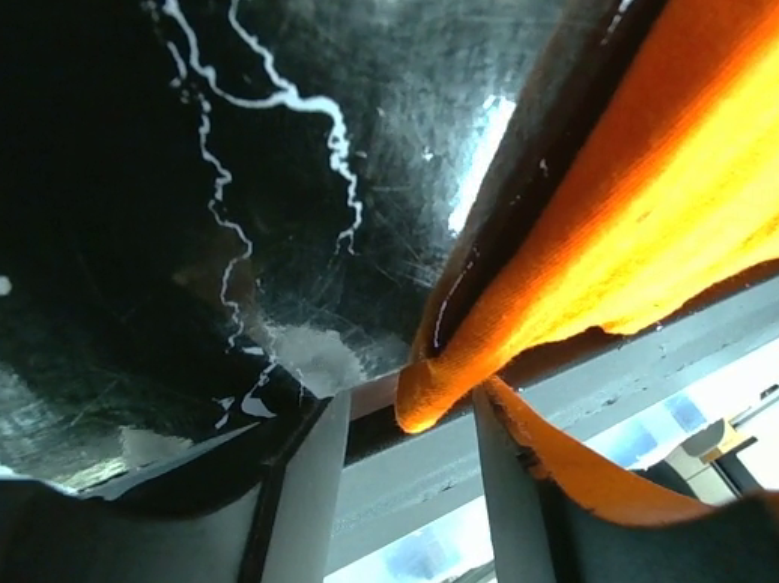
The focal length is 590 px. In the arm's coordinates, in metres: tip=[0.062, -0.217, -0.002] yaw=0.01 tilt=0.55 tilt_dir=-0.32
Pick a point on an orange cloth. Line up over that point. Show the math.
Orange cloth: pixel (740, 144)
Where the gripper would land: (406, 384)
Gap right in the image ≈ 0.052 m
Gap up in the image ≈ 0.072 m
Image right, in the arm's axes = (cos(yaw), sin(yaw)) = (cos(0.01), sin(0.01)) = (1.000, 0.010)
Image up, in the arm's axes = (-sin(yaw), cos(yaw)) = (-0.010, 1.000)
Move = gap right × image right + gap up × image up = 0.052 × (1.000, 0.010) + 0.072 × (-0.010, 1.000) = (0.051, 0.073) m
New position = tip + move = (0.062, -0.217) + (0.051, 0.073) = (0.113, -0.144) m
Length of the move = √(0.051² + 0.073²) = 0.089 m
Lined up already (within 0.02 m)? 0.089 ≥ 0.02, so no
